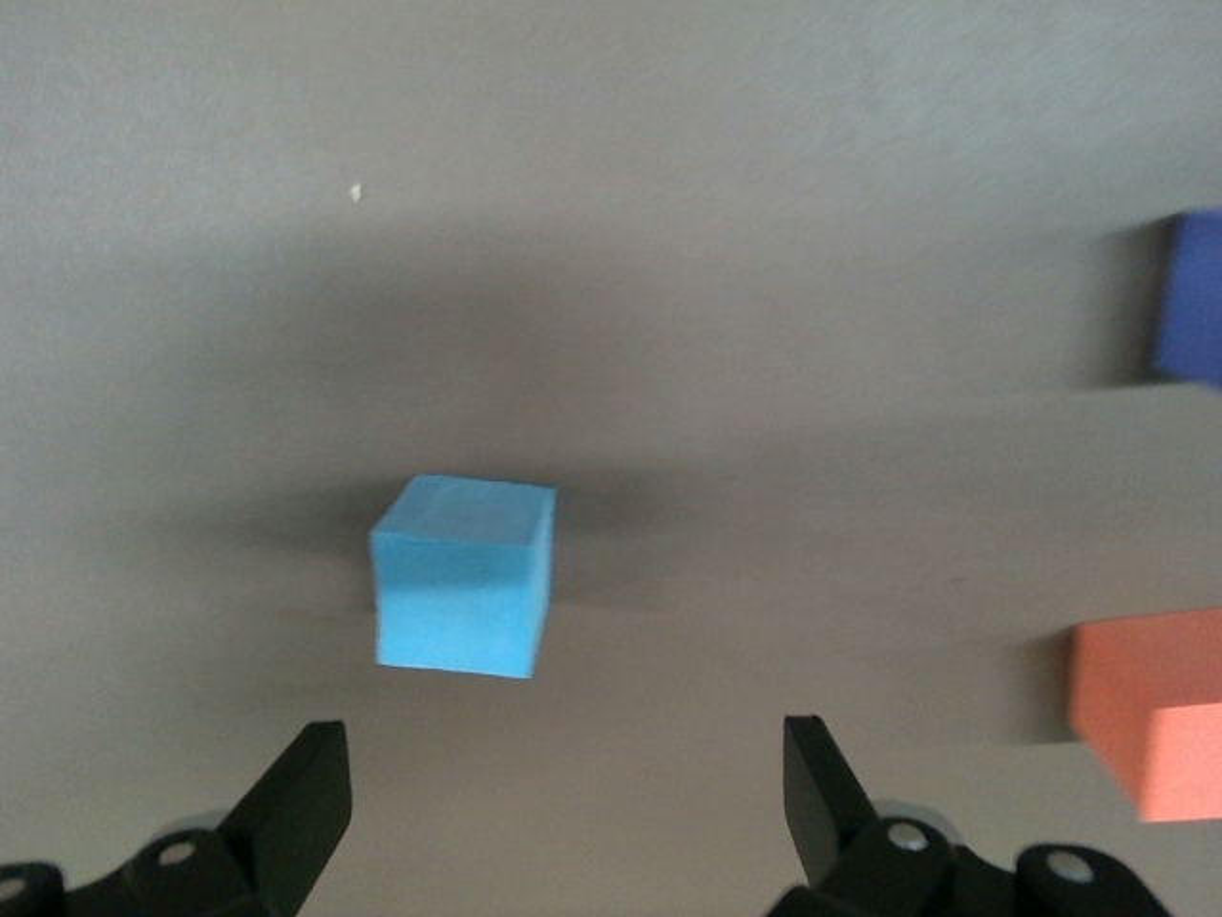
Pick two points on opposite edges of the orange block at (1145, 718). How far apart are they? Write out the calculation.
True size ≈ 8.5 cm
Endpoints: (1145, 618), (1145, 820)
Apparent size = 820 − 618 = 202 px
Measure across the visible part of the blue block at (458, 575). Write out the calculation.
True size ≈ 7.7 cm
Endpoints: (450, 669), (468, 480)
Apparent size = √((468 − 450)² + (669 − 480)²) = 190 px
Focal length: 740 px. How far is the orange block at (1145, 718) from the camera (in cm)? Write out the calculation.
Depth = focal length × true size / apparent size = 740 × 8.5 / 202 = 31.1 cm
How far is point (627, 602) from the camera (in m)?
0.345
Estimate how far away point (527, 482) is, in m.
0.324
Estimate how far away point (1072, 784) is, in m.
0.370
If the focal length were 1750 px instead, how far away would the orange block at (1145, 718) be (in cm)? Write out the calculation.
Depth = focal length × true size / apparent size = 1750 × 8.5 / 202 = 73.6 cm
